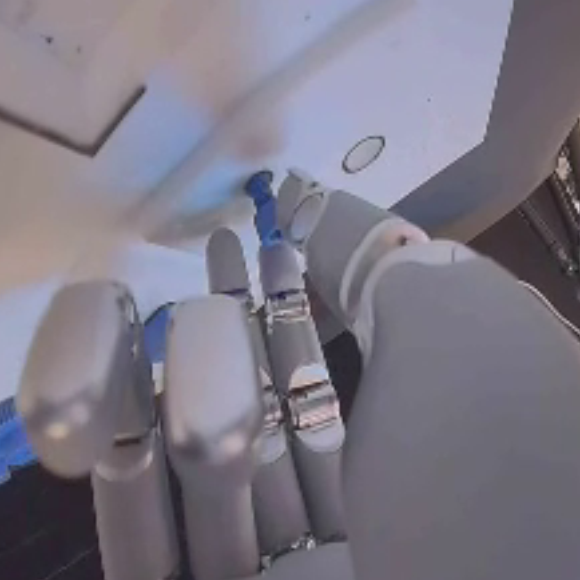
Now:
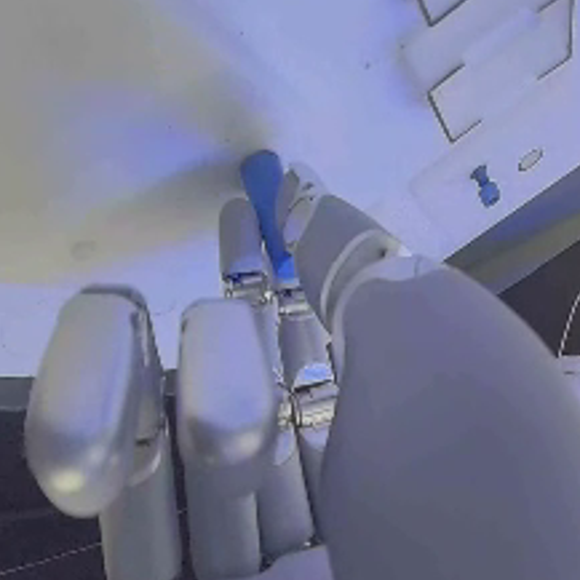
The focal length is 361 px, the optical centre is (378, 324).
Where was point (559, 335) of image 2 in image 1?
hidden
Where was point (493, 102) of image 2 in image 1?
[171, 45]
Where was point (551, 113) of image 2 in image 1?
[390, 75]
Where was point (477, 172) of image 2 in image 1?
[254, 185]
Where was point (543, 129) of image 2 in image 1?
[380, 104]
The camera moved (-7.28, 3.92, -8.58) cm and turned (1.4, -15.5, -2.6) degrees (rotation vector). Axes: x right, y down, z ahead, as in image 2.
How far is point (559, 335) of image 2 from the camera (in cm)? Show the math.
Same point in image 1: hidden, so can't triangulate
Estimated depth ≈ 67.9 cm
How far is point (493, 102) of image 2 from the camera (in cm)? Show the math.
Same point in image 1: (171, 45)
Lens distortion: too large to triangulate
Estimated depth ≈ 14.7 cm
